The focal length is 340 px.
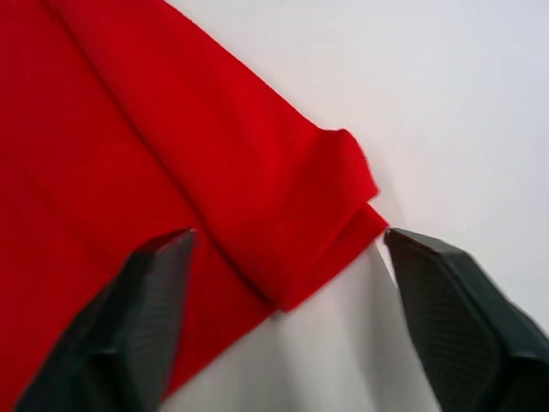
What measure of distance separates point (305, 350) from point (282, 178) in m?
0.055

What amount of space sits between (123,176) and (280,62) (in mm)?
86

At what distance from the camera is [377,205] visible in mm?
110

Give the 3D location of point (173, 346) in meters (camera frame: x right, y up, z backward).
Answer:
(-0.026, -0.037, -0.087)

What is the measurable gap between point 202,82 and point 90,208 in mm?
67

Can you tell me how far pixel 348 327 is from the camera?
0.320ft

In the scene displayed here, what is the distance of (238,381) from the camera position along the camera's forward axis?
93 millimetres

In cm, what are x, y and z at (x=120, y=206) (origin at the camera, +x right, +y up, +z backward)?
(-5.4, -0.1, -11.7)

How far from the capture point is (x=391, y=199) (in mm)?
112

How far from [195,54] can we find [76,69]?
5.5 centimetres

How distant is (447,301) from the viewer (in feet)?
0.221

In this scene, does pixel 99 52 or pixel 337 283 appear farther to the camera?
pixel 99 52

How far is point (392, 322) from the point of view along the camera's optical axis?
0.097m

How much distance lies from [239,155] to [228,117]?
2.0 cm

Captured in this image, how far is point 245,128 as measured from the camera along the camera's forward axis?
0.420ft

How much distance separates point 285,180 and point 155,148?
5.1 cm

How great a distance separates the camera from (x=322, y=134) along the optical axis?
0.127 meters

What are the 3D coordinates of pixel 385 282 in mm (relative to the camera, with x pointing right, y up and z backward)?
(34, -24, -102)

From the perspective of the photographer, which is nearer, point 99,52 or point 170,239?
point 170,239

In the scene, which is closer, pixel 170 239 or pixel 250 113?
pixel 170 239

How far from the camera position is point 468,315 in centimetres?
6.1
